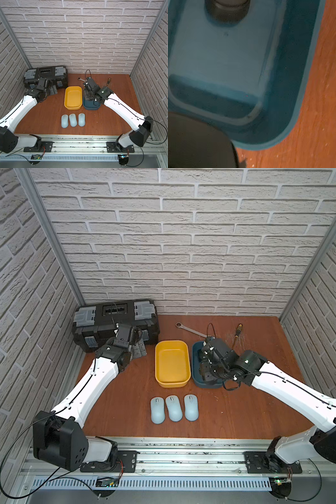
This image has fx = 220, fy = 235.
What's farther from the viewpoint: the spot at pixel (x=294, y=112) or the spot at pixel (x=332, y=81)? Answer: the spot at pixel (x=332, y=81)
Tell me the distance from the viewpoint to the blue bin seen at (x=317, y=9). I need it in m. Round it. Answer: 0.27 m
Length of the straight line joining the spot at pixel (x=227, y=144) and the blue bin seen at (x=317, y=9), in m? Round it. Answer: 0.23 m
